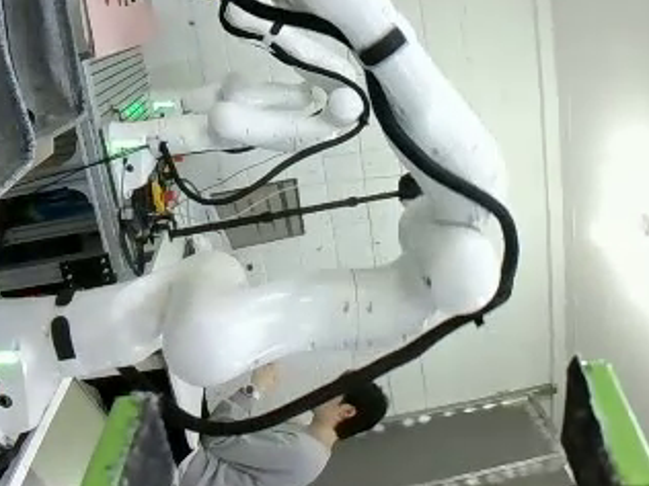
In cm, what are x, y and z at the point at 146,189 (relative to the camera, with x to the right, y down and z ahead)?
(-54.1, -15.9, 221.3)

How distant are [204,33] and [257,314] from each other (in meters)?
2.728

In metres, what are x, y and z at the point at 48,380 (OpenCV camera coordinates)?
(-0.371, 0.188, 0.943)

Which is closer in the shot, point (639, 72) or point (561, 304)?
point (639, 72)

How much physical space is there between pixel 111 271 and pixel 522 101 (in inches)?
92.97

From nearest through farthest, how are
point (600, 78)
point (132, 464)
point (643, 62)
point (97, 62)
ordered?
1. point (132, 464)
2. point (97, 62)
3. point (643, 62)
4. point (600, 78)

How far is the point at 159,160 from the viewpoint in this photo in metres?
2.163

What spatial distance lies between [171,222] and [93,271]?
1.345ft

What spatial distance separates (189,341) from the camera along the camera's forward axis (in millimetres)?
896

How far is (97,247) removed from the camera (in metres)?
2.188

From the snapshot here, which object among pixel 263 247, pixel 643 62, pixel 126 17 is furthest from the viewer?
pixel 263 247

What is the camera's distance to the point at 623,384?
10.963 ft

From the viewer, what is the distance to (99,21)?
193.5 cm

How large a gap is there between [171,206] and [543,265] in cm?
232.6

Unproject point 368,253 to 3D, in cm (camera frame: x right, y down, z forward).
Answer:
(23.3, 5.5, 391.7)

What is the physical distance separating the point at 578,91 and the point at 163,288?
2.821 m

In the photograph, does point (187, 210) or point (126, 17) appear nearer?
point (126, 17)

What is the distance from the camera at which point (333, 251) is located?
3.897 m

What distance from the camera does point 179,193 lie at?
245.7 centimetres

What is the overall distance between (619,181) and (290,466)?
71.92 inches

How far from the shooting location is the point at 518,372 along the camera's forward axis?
4261mm

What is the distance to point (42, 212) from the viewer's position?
2547 millimetres

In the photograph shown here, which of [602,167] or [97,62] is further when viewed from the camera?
[602,167]
